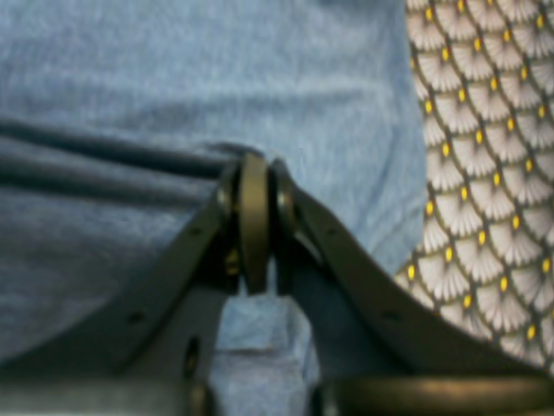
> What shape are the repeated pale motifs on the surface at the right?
Fan or scallop shapes
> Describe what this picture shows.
Dark gripper fingers reach over a folded blue-grey cloth lying on a surface with a pale fan pattern and yellow dots.
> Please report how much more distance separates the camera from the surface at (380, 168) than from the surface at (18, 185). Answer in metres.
0.046
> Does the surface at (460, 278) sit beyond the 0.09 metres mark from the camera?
yes
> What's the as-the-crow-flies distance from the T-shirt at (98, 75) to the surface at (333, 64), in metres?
0.129
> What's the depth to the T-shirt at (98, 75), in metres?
0.160
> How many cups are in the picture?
None
